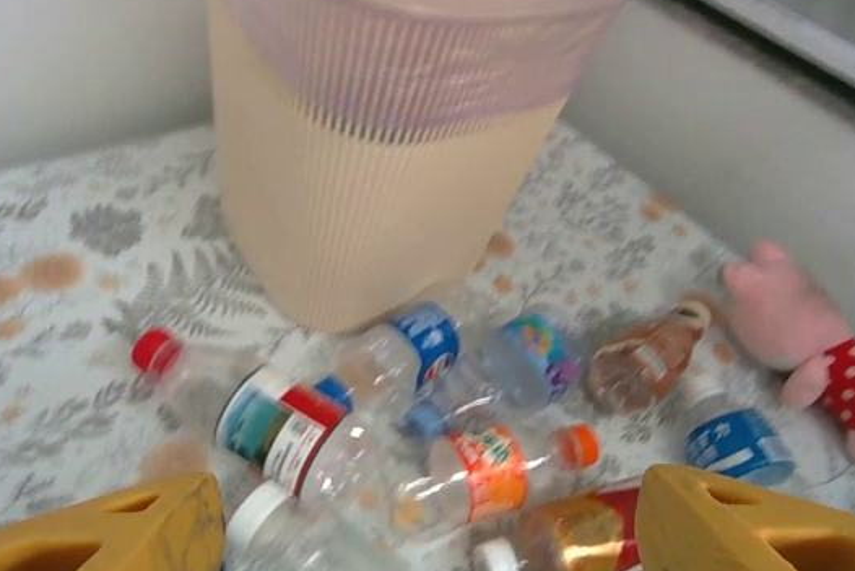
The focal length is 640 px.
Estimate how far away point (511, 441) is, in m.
0.415
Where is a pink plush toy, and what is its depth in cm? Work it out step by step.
Location: (784, 318)
Edges: (783, 385), (845, 321)
Size in the image = sqrt((845 - 783)^2 + (385 - 321)^2) = 89 px
Actual size ≈ 7.8 cm
Distance from the camera = focal length * actual size / size in the image = 640 * 7.8 / 89 = 56.1 cm
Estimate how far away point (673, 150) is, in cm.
88.6
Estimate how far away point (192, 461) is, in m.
0.417
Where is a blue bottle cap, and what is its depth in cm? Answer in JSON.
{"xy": [426, 420], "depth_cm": 44.0}
